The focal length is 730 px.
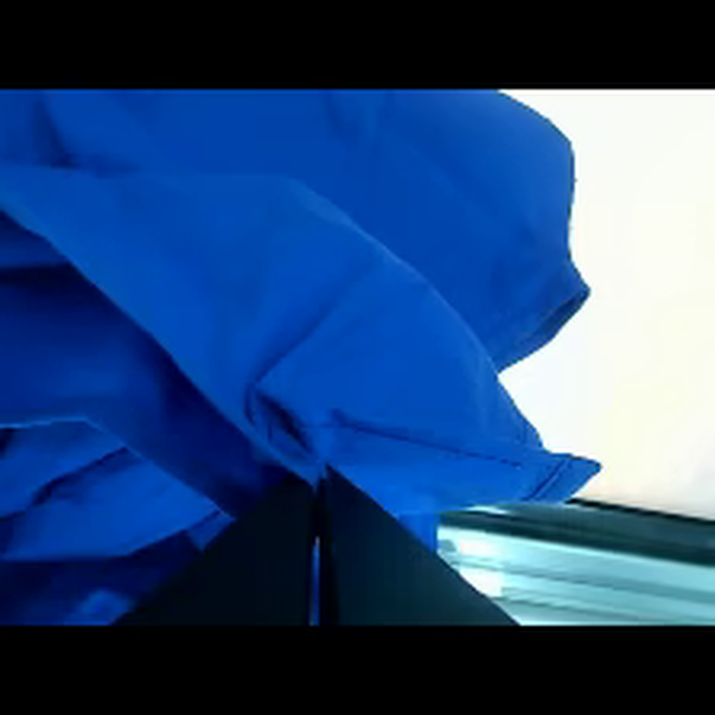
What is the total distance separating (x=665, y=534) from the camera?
1.337ft

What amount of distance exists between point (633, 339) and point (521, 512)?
110mm

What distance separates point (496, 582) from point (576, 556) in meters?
0.05

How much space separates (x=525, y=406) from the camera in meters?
0.39

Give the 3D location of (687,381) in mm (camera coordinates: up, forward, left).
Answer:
(7, 378, -194)

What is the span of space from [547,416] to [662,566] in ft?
0.38

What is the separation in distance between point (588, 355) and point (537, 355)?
2.6 cm

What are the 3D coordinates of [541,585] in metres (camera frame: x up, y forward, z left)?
(-0.109, 0.421, -0.132)

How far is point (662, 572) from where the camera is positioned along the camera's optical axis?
41.5 centimetres

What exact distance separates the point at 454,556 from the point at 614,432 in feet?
0.37

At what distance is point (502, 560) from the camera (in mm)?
418

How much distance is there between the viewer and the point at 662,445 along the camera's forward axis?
0.39 meters

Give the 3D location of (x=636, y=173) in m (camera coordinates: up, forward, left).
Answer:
(0.104, 0.346, -0.154)

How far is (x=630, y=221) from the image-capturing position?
35.3 centimetres

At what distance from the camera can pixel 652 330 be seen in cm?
37.0

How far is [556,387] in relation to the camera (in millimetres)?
383

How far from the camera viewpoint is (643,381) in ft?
1.24

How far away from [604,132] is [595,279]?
6.8 cm
